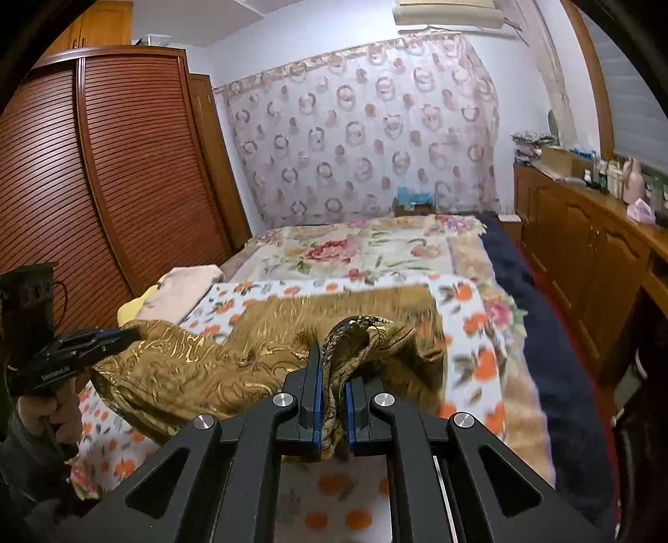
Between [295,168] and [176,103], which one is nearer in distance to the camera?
[176,103]

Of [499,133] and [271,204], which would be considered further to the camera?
[271,204]

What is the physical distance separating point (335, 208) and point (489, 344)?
2.05m

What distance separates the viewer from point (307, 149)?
1.94m

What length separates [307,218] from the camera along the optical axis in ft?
7.44

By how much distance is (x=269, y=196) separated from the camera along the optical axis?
225.8 centimetres

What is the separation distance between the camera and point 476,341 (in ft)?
0.84

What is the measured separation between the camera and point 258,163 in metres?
2.11

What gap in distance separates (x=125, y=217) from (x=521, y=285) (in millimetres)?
1512

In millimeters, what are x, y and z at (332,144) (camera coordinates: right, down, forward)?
(3, -1138, 1873)

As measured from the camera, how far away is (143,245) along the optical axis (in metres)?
0.90

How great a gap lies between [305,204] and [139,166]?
1530 mm

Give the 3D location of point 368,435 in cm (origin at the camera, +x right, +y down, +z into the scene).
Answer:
(1.1, 4.4, 6.7)

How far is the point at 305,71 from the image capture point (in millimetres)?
1560

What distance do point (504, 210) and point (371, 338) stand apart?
226.4 cm

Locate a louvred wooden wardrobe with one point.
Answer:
(105, 176)

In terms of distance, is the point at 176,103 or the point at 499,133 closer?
the point at 176,103

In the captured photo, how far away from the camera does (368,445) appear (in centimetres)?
6.5
